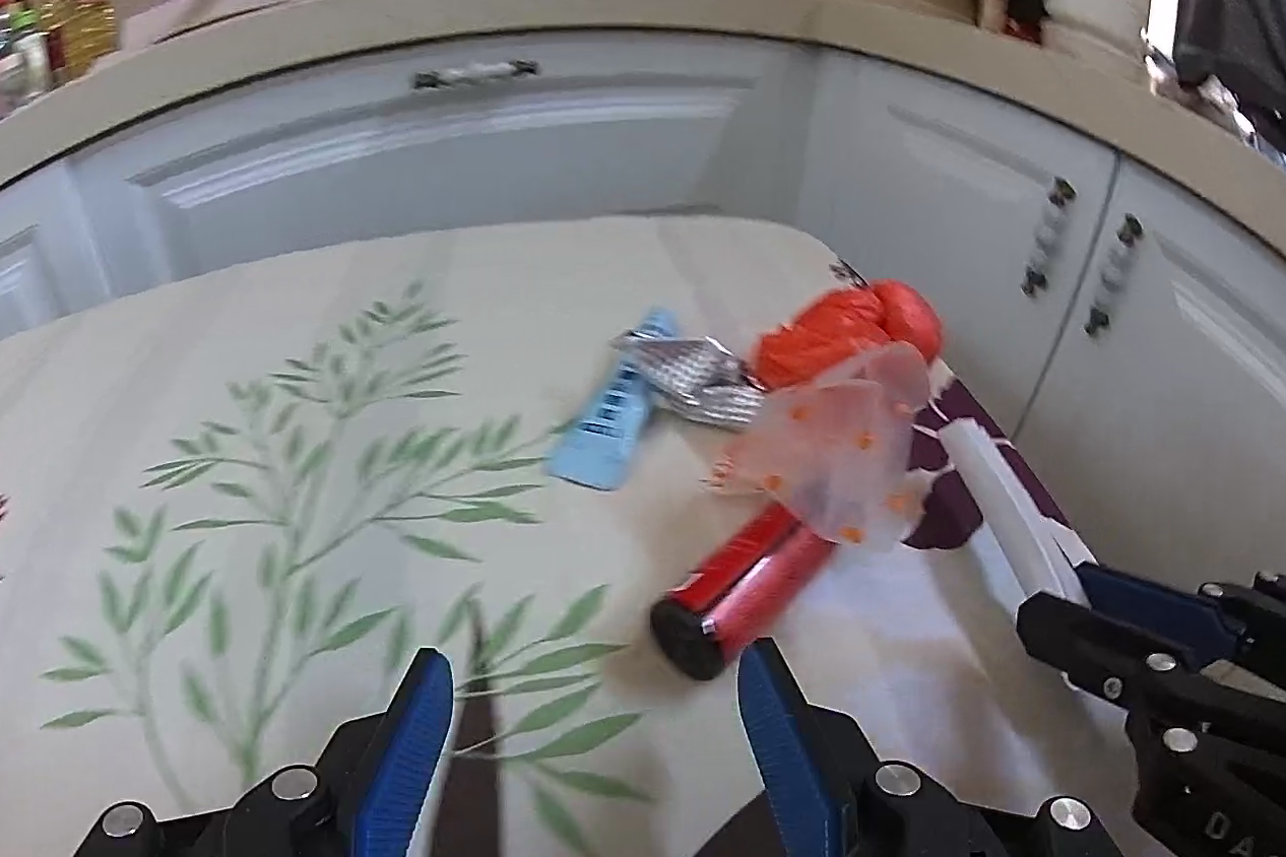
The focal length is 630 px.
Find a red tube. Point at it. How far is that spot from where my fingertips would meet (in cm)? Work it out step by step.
Where the fingertips would meet: at (592, 668), depth ≈ 13.1 cm
Red tube: at (751, 577), depth ≈ 14.2 cm
Ahead = object depth - fingertip depth = 14.2 - 13.1 = 1.1 cm
Right of the fingertips ≈ 3.7 cm
Down from the fingertips ≈ -1.8 cm
Straight-line distance = √(ahead² + right² + down²) = √(1.1² + 3.7² + (-1.8)²) = 4.3 cm
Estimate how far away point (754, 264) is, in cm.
31.5
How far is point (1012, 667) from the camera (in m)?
0.143
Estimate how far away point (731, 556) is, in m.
0.146
